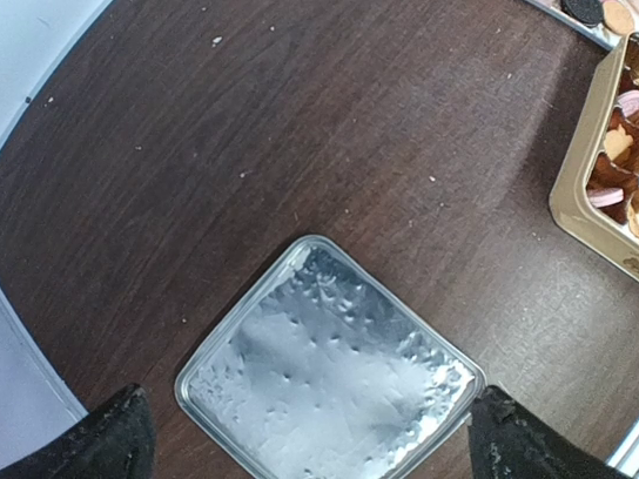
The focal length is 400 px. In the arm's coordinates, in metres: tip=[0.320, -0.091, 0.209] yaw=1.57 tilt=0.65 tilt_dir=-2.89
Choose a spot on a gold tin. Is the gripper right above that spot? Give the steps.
Gold tin: pixel (627, 186)
Spot straight below the gripper: (360, 333)
Error right in the image ≈ 0.209 m
Error up in the image ≈ 0.097 m
Image right, in the arm's axes = (cos(yaw), sin(yaw)) = (cos(1.57), sin(1.57)) = (0.001, 1.000)
Image up, in the arm's axes = (-sin(yaw), cos(yaw)) = (-1.000, 0.001)
Move = error right × image right + error up × image up = 0.209 × (0.001, 1.000) + 0.097 × (-1.000, 0.001) = (-0.097, 0.209) m
Target = tip + move = (0.320, -0.091) + (-0.097, 0.209) = (0.223, 0.118) m
Length of the move = √((-0.097)² + 0.209²) = 0.230 m
Lined up (within 0.02 m)? 0.230 ≥ 0.02, so no
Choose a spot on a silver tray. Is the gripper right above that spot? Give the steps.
Silver tray: pixel (328, 384)
Spot straight below the gripper: (360, 333)
Error right in the image ≈ -0.024 m
Error up in the image ≈ -0.041 m
Image right, in the arm's axes = (cos(yaw), sin(yaw)) = (cos(1.57), sin(1.57)) = (0.001, 1.000)
Image up, in the arm's axes = (-sin(yaw), cos(yaw)) = (-1.000, 0.001)
Move = error right × image right + error up × image up = -0.024 × (0.001, 1.000) + (-0.041) × (-1.000, 0.001) = (0.041, -0.024) m
Target = tip + move = (0.320, -0.091) + (0.041, -0.024) = (0.361, -0.115) m
Length of the move = √(0.041² + (-0.024)²) = 0.048 m
Lined up (within 0.02 m)? 0.048 ≥ 0.02, so no
